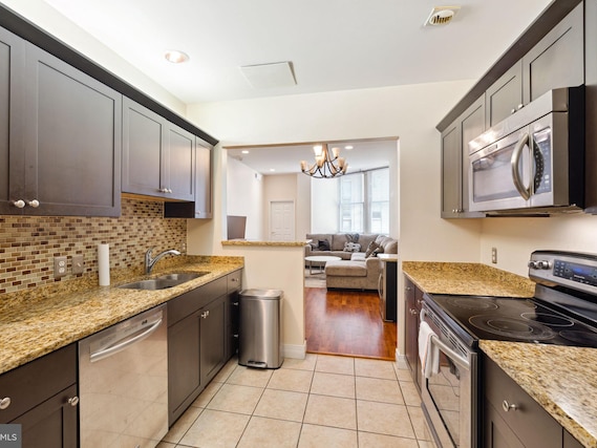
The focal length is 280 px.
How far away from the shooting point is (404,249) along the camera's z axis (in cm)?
267

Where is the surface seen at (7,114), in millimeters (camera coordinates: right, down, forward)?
(-1177, -442, 1094)

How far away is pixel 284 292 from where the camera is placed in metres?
2.88

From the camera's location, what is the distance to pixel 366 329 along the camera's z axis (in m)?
3.59

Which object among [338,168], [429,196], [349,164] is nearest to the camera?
[429,196]

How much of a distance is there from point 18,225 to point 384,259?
3.37 m

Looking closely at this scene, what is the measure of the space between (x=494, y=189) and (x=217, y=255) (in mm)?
2413

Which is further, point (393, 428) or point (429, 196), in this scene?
point (429, 196)

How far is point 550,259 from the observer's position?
152 centimetres

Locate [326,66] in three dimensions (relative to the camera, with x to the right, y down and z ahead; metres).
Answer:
(0.23, -1.27, 2.32)

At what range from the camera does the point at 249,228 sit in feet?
24.5

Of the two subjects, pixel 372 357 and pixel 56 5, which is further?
pixel 372 357

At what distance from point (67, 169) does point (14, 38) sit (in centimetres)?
55

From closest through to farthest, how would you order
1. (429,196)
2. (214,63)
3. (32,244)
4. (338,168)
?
(32,244) < (214,63) < (429,196) < (338,168)

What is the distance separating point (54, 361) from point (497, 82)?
8.31 feet

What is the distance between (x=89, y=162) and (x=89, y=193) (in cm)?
17

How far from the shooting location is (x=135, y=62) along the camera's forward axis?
86.3 inches

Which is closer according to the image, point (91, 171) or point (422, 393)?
point (91, 171)

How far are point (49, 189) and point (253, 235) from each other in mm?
6550

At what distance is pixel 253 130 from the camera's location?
9.58 ft

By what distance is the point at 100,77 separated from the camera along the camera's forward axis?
60.6 inches

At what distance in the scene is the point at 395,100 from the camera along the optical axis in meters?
2.70

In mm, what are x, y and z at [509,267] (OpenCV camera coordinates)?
(1520, 311, 2141)
